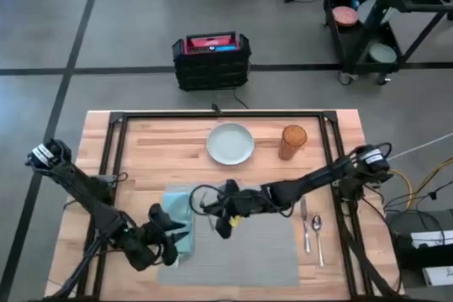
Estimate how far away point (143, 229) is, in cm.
75.6
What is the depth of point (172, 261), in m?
0.745
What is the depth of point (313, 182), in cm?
69.7
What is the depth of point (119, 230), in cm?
69.6
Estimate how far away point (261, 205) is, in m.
0.715
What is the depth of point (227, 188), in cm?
77.0
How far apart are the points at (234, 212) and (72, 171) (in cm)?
44.7
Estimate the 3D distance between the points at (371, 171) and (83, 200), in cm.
72.5
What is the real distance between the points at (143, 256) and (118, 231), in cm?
9.3
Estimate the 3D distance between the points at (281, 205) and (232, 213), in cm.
14.7
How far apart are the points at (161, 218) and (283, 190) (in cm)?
34.5
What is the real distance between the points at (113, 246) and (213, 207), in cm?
30.6
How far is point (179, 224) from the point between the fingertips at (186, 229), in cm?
3.1
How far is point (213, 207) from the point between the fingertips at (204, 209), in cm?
3.2
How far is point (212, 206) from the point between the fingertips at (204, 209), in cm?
3.3
